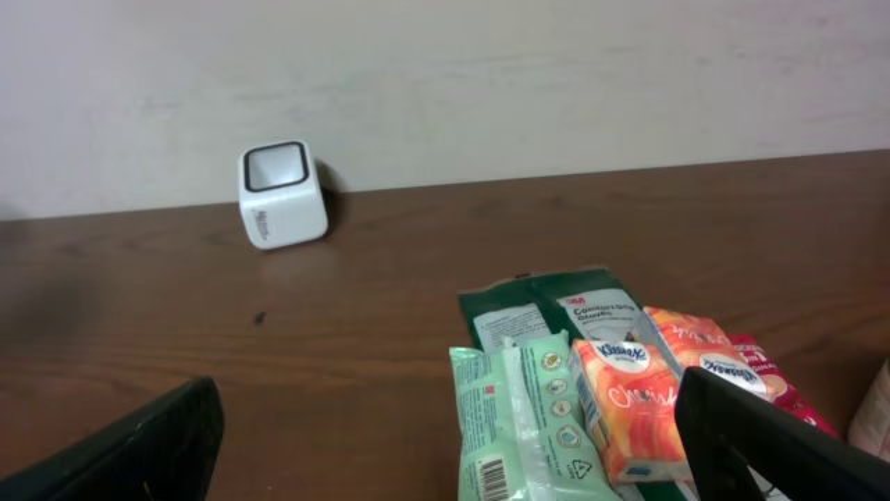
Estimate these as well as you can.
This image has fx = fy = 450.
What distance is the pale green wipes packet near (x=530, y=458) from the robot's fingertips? Approximately 0.165 meters.
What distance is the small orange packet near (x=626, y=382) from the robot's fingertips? Approximately 0.186 meters.
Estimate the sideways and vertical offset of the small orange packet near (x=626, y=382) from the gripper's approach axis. Right by 0.101 meters / down by 0.097 meters.
